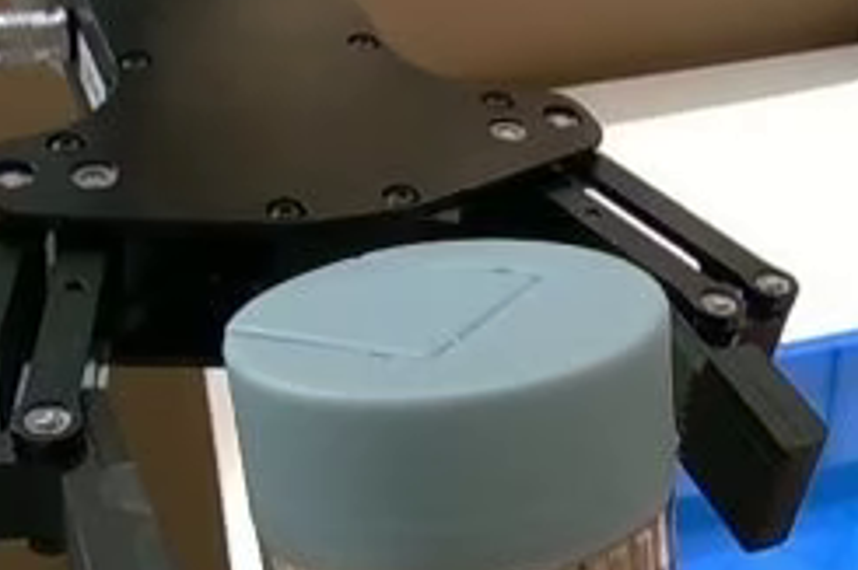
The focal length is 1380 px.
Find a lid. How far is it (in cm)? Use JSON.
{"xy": [453, 410], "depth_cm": 12.9}
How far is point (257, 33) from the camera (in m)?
0.22
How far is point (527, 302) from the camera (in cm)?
14.3
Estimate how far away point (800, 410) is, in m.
0.17
